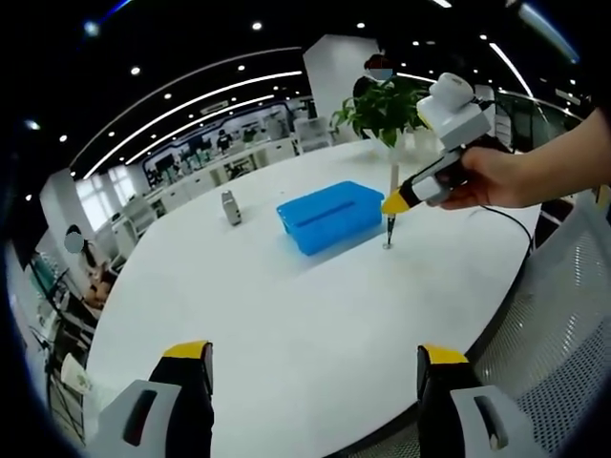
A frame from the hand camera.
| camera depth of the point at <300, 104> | 430.5 cm |
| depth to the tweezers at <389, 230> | 28.1 cm |
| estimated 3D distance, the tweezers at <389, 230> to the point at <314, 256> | 12.2 cm |
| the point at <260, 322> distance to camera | 23.5 cm |
